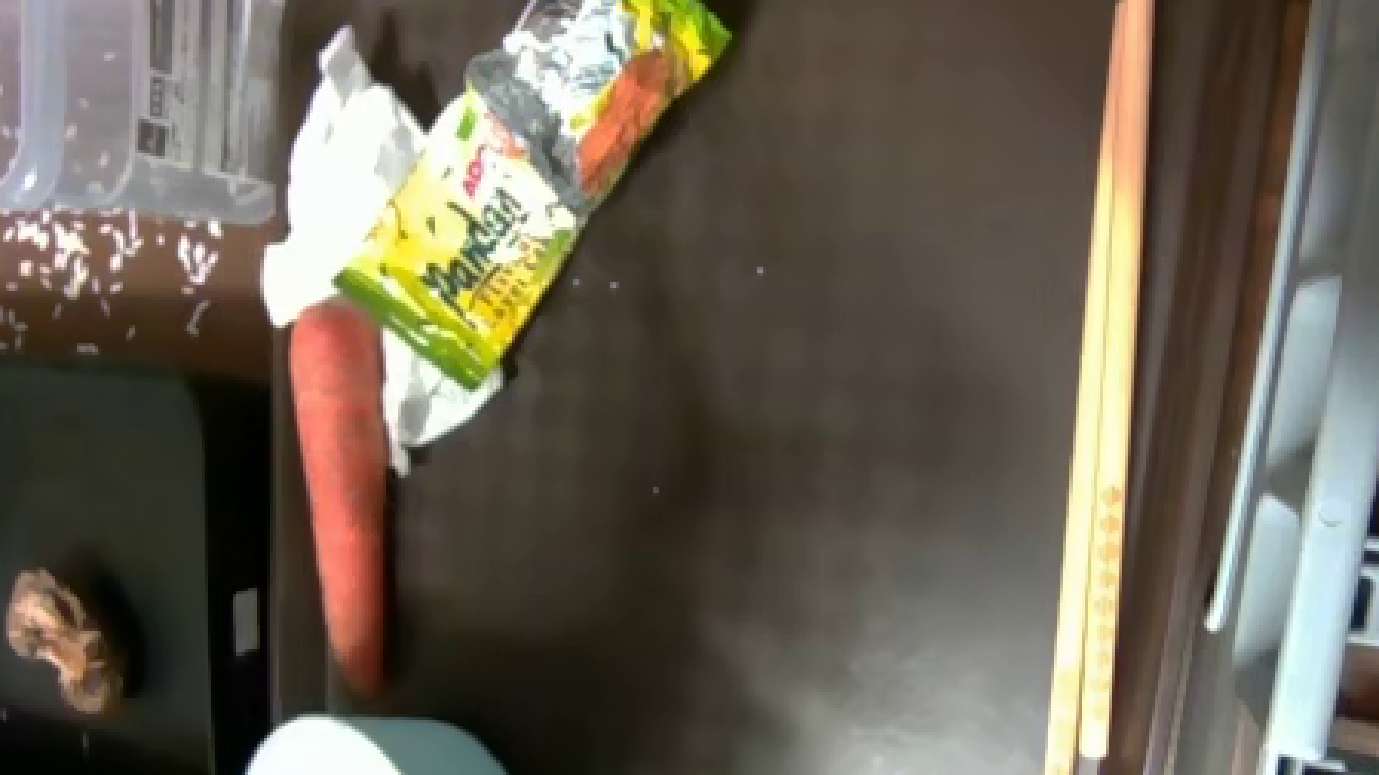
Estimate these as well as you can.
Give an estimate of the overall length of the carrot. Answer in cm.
13.2 centimetres end to end.
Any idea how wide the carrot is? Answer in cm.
roughly 2.4 centimetres
